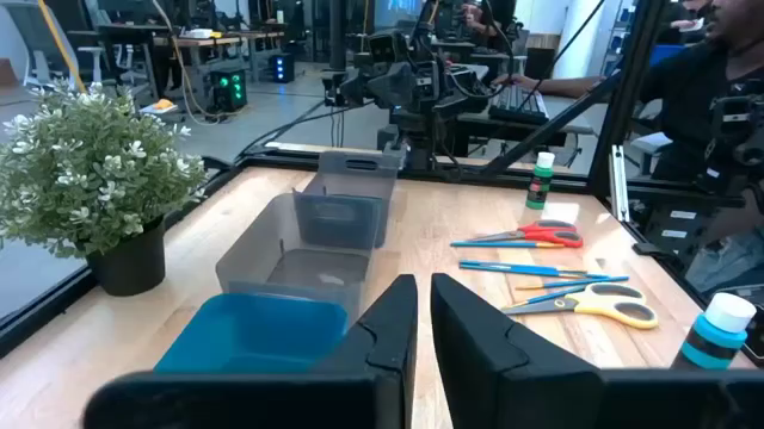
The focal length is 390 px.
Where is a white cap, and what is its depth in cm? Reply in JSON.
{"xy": [731, 311], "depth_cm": 31.0}
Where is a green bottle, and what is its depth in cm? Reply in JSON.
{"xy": [542, 173], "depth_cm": 66.9}
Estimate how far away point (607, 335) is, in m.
0.415
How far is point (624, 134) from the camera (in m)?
0.711
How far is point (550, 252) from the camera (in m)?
0.567
